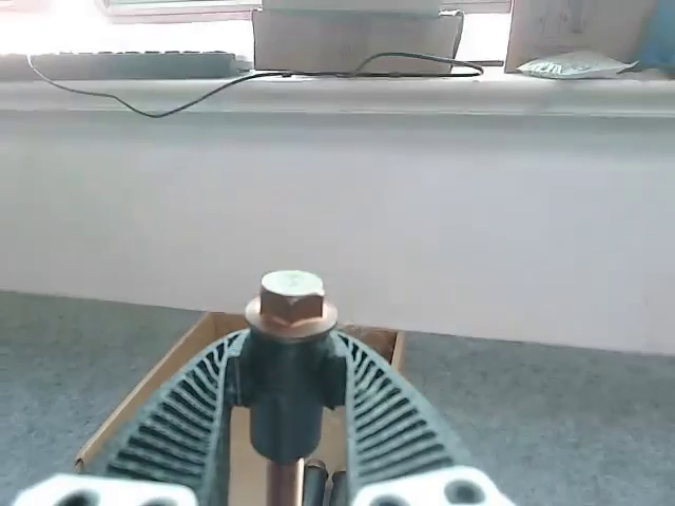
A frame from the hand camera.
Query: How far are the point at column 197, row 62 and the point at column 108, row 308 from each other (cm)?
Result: 31.6 cm
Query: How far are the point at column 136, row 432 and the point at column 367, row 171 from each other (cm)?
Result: 39.0 cm
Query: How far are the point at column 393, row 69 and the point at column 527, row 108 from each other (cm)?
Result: 11.1 cm
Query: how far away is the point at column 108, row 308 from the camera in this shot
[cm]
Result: 57.0 cm
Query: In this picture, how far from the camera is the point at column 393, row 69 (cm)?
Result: 38.3 cm
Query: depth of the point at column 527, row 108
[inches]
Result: 15.0 in
